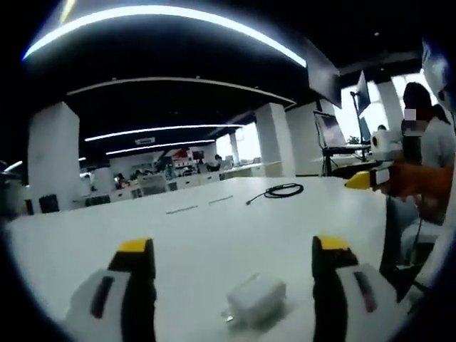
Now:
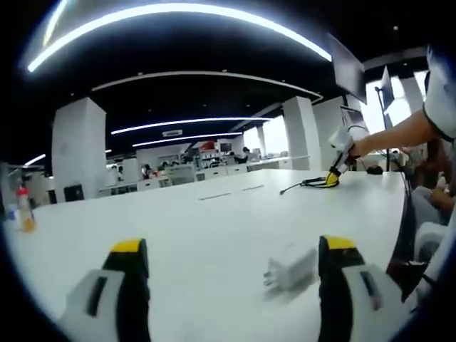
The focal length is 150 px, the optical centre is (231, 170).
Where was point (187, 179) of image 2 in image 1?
[158, 189]
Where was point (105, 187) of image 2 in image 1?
[79, 198]
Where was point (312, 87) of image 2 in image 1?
[285, 93]
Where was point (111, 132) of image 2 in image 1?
[85, 139]
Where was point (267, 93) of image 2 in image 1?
[240, 100]
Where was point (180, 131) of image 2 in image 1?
[153, 139]
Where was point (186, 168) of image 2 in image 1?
[158, 177]
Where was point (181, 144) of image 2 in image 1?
[154, 152]
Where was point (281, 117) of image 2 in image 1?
[253, 123]
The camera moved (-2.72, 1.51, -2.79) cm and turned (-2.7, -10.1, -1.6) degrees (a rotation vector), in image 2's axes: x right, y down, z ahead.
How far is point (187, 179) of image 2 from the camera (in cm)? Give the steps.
Same point in image 1: (158, 189)
Lens distortion: too large to triangulate
Depth: about 217.8 cm
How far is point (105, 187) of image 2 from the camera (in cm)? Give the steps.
Same point in image 1: (79, 198)
Lens distortion: too large to triangulate
Depth: about 200.4 cm
